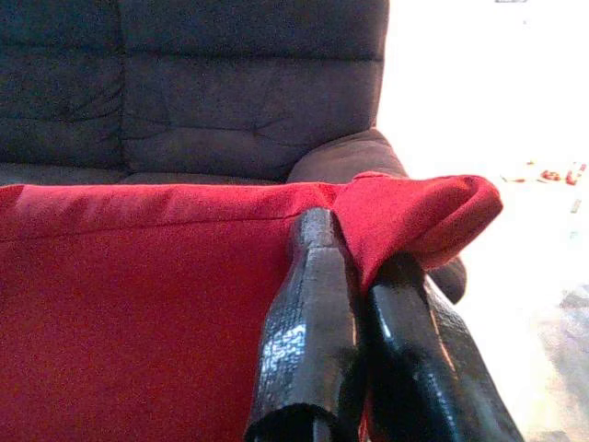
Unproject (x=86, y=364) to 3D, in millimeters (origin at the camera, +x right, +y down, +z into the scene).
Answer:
(-56, 40, 100)

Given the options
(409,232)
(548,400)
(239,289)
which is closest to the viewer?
(409,232)

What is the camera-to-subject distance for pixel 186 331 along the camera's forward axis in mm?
100

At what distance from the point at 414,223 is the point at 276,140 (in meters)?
0.867

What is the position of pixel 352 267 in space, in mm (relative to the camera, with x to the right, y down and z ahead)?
(10, 9, 68)

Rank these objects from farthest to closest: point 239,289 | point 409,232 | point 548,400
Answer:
point 548,400 → point 239,289 → point 409,232

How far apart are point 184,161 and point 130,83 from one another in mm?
231

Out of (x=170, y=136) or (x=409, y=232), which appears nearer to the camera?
(x=409, y=232)

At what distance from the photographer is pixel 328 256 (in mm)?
67

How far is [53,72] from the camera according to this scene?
2.984 feet

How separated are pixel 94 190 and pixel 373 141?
0.823 metres

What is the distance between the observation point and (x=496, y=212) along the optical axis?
6.7cm

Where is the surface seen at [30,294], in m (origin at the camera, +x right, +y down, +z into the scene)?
(-0.076, 0.023, 0.107)

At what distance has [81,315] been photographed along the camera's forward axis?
0.104 metres

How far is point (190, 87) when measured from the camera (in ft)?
2.962

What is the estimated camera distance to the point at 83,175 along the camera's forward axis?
89.6 centimetres

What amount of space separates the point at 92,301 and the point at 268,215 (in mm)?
55

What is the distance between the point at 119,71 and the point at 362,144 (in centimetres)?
61.7

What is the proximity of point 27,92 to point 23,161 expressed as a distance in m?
0.170

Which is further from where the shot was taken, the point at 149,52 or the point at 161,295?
the point at 149,52

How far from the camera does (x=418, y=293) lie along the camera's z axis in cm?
6.1

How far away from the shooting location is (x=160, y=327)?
10.1 centimetres
